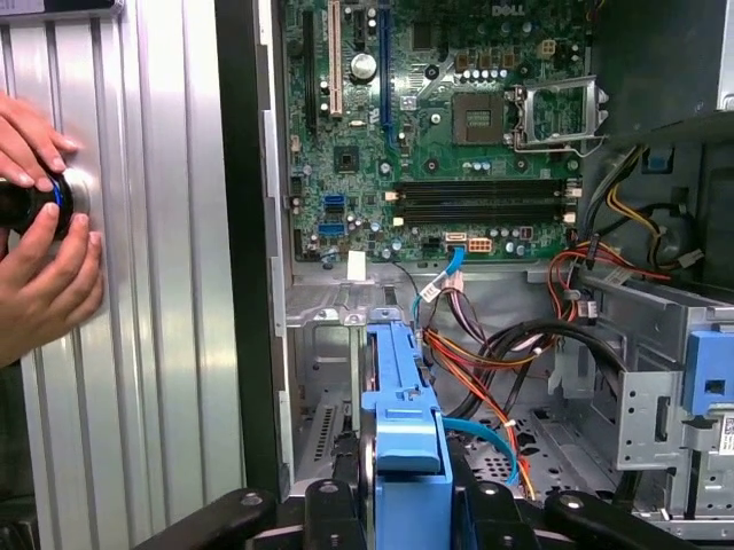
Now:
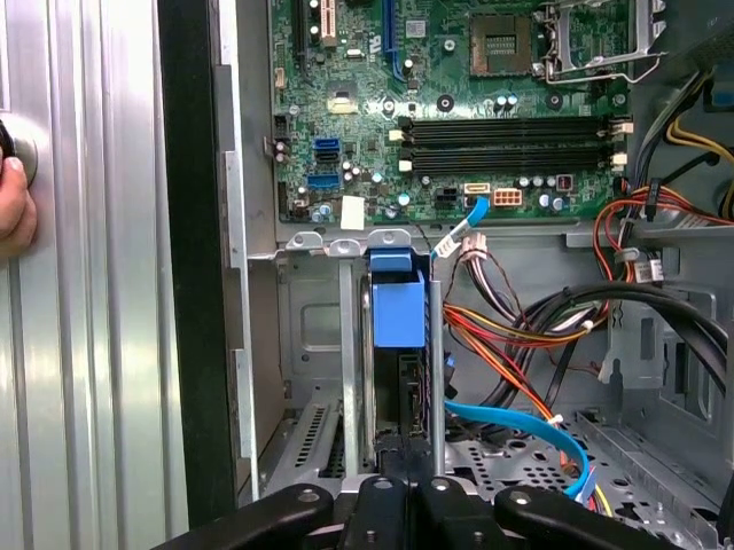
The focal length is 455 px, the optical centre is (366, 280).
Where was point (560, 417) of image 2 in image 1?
[513, 421]
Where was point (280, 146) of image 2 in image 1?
[296, 201]
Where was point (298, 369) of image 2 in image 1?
[310, 376]
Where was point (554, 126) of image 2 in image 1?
[519, 187]
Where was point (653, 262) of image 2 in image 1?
[589, 303]
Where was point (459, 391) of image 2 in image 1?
[439, 393]
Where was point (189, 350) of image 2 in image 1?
[248, 393]
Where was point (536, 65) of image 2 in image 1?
[506, 136]
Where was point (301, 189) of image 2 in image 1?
[313, 236]
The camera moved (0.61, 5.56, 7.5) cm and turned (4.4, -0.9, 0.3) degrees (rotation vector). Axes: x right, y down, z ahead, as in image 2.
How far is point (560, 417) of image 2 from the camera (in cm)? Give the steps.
Same point in image 1: (513, 421)
Lens distortion: small
With the camera's turn undone = (513, 421) rotated by (-4.4, 0.9, -0.3) degrees = (526, 460)
Shift in y = 460 − 417 = 43 px
Pixels from centre = 460 − 280 = 180 px
Depth = (focal length × move down − pixels from centre × move ahead) / shift = (455 × 5.56 − 180 × 7.5) / 43 = (2529.8 − 1350) / 43 = 1179.8 / 43 = 27.4 cm
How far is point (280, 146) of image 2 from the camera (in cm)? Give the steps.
Same point in image 1: (296, 201)
Lens distortion: small
With the camera's turn undone = (296, 201) rotated by (-4.4, 0.9, -0.3) degrees = (304, 237)
Shift in y = 237 − 146 = 91 px
Pixels from centre = 237 − 280 = -43 px
Depth = (focal length × move down − pixels from centre × move ahead) / shift = (455 × 5.56 − (-43) × 7.5) / 91 = (2529.8 − (-322.5)) / 91 = 2852.3 / 91 = 31.3 cm
